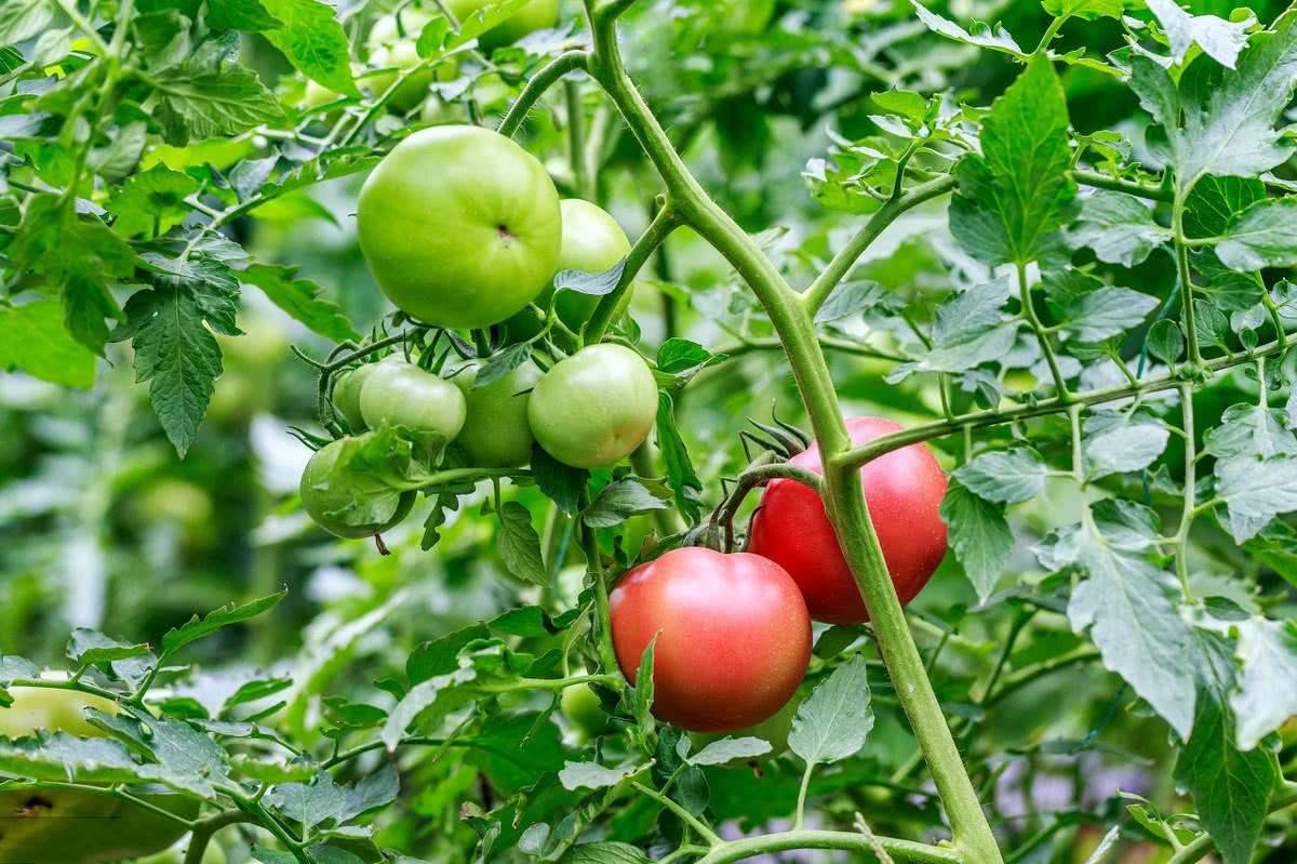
> The red tomato at (x=890, y=513) less wide than 10 cm? Write 1 for yes and 0 for no.
1
> What's the straight distance from the tomato leaf at (x=1018, y=174) over to the large green tomato at (x=460, y=227)? No need to be exact.
They're about 20 cm apart.
> What's the minimum gripper opening that fits around the large green tomato at (x=460, y=227)? No need to be exact.
It's about 7 cm across.
> Compared to 9 cm, is the tomato leaf at (x=1018, y=174) wider? Write 1 for yes and 0 for no.
0
> Do you know how wide the tomato cluster at (x=480, y=284) is? No need to be exact.
I'd say 10 cm.
